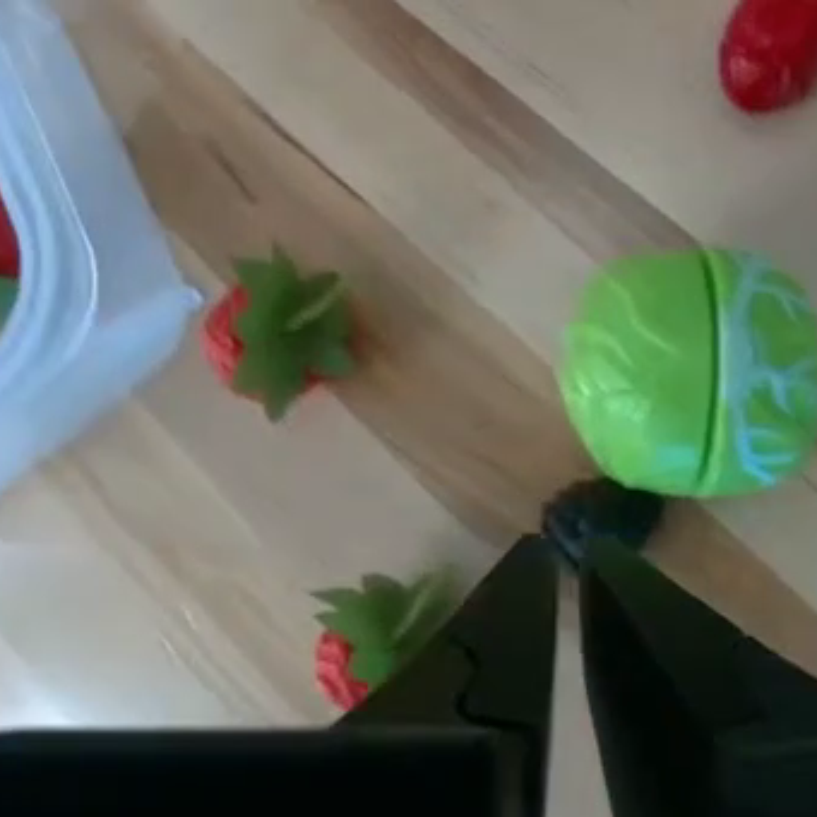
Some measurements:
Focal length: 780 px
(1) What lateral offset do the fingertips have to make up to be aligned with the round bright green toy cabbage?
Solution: Roughly 2 cm to the right for the round bright green toy cabbage.
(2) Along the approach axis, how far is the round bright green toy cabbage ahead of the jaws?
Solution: Estimated 4 cm.
